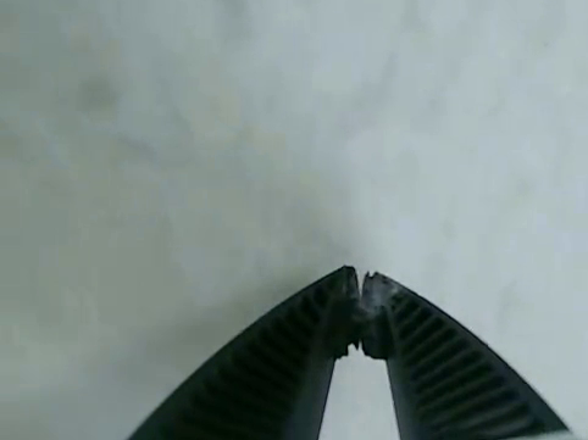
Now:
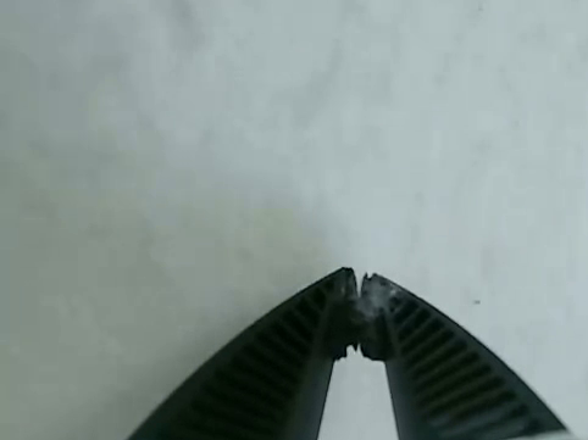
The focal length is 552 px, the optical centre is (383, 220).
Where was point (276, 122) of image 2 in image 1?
[315, 134]
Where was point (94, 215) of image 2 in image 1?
[116, 205]
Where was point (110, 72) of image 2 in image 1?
[151, 58]
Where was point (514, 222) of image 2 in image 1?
[537, 269]
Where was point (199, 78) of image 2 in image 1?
[243, 78]
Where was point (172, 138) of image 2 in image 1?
[206, 136]
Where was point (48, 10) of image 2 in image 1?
out of view
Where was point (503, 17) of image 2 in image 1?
[565, 57]
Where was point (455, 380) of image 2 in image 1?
on the gripper
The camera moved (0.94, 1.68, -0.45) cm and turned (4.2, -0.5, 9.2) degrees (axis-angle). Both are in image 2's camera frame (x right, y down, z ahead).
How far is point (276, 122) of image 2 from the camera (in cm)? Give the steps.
In image 1: (315, 134)
Lens distortion: small
Corrected for the turn = (315, 134) rotated by (-4.2, 0.5, -9.2) degrees = (311, 186)
Shift in y = 186 - 122 = 64 px
Pixels from centre = 186 - 220 = -34 px
Depth = (focal length × move down - pixels from centre × move ahead) / shift = (552 × 1.68 - (-34) × (-0.45)) / 64 = (927.36 - 15.3) / 64 = 912.06 / 64 = 14.3 cm
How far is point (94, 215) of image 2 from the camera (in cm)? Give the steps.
In image 1: (116, 205)
Lens distortion: small
Corrected for the turn = (116, 205) rotated by (-4.2, 0.5, -9.2) degrees = (125, 288)
Shift in y = 288 - 215 = 73 px
Pixels from centre = 288 - 220 = 68 px
Depth = (focal length × move down - pixels from centre × move ahead) / shift = (552 × 1.68 - 68 × (-0.45)) / 73 = (927.36 - (-30.6)) / 73 = 957.96 / 73 = 13.1 cm
